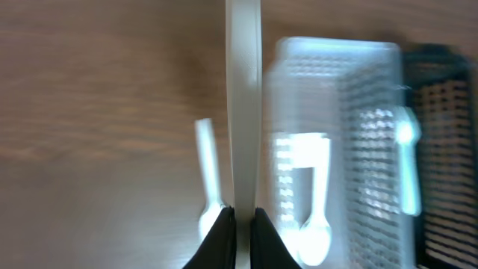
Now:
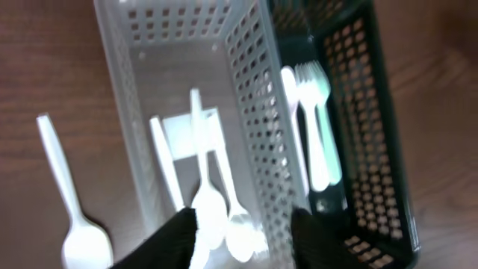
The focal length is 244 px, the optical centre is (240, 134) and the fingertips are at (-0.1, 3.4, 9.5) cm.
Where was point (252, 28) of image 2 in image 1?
[374, 78]
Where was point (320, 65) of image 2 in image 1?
[413, 111]
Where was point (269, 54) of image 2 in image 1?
[388, 101]
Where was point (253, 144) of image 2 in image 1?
[347, 166]
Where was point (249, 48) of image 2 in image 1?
[366, 92]
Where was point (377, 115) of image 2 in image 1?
[460, 160]
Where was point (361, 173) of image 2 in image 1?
[433, 207]
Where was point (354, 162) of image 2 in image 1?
[427, 196]
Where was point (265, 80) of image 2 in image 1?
[370, 118]
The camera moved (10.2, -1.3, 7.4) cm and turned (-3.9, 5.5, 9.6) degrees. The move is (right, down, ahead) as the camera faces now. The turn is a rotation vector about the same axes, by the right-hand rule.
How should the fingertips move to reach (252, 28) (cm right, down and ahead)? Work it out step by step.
Match in image 1: (374, 78)
Lens distortion: small
Corrected for the turn = (374, 78) rotated by (3.9, -5.5, -9.6) degrees = (335, 44)
Parallax in x = 335 - 252 = 83 px
Pixels from centre = 335 - 240 = 95 px
Depth = (focal length · move right - pixels from centre · move ahead) / parallax = (244 · 10.2 - 95 · 7.4) / 83 = (2488.8 - 703) / 83 = 1785.8 / 83 = 21.5 cm
Right of the camera = (x - centre x) · depth / focal length = (252 - 240) · 21.5 / 244 = 1.1 cm
Down from the camera = (y - centre y) · depth / focal length = (28 - 134) · 21.5 / 244 = -9.3 cm
Offset = (right, down, depth) - fingertips = (1.1, -9.3, 21.5) - (-0.1, 3.4, 9.5) = (1.2, -12.7, 12.0) cm
Between the fingers? no
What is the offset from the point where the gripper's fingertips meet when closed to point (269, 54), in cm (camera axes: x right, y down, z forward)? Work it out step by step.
Match in image 1: (388, 101)
Lens distortion: small
Corrected for the turn = (388, 101) rotated by (3.9, -5.5, -9.6) degrees = (351, 64)
Parallax in x = 351 - 269 = 82 px
Pixels from centre = 351 - 240 = 111 px
Depth = (focal length · move right - pixels from centre · move ahead) / parallax = (244 · 10.2 - 111 · 7.4) / 82 = (2488.8 - 821.4) / 82 = 1667.4 / 82 = 20.3 cm
Right of the camera = (x - centre x) · depth / focal length = (269 - 240) · 20.3 / 244 = 2.4 cm
Down from the camera = (y - centre y) · depth / focal length = (54 - 134) · 20.3 / 244 = -6.7 cm
Offset = (right, down, depth) - fingertips = (2.4, -6.7, 20.3) - (-0.1, 3.4, 9.5) = (2.5, -10.1, 10.8) cm
Between the fingers? no
